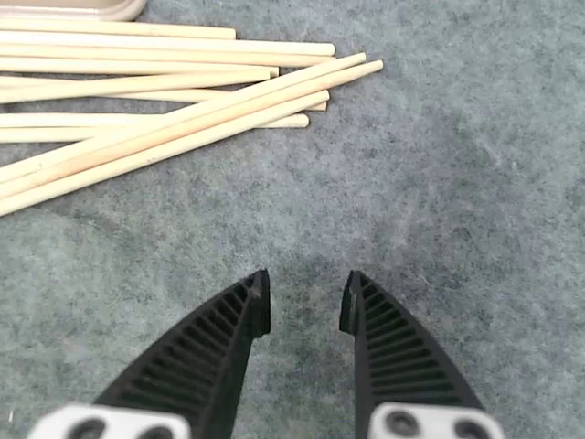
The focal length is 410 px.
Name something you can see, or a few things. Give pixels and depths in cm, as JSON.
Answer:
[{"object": "worktop", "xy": [457, 183], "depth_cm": 17.0}]

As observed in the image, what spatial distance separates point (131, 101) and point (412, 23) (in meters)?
0.13

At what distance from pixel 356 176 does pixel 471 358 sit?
8.1 cm

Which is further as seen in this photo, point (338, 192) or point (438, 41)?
point (438, 41)

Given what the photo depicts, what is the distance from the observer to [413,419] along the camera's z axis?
0.246ft

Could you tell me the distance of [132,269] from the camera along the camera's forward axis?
14.9 centimetres

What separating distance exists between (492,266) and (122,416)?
0.14m

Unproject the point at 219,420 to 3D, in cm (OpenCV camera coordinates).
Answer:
(-1.7, 4.1, 8.5)

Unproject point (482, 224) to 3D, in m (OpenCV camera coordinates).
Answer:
(0.073, 0.002, 0.166)

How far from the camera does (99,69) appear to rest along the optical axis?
165mm

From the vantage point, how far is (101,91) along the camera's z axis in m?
0.16

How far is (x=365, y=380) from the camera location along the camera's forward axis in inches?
3.50

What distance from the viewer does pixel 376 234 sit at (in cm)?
16.2

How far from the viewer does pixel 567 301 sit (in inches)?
6.35

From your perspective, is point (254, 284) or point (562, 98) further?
point (562, 98)

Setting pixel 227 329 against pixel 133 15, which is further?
pixel 133 15

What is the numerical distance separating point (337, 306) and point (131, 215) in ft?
0.28

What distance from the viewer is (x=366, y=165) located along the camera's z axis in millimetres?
170
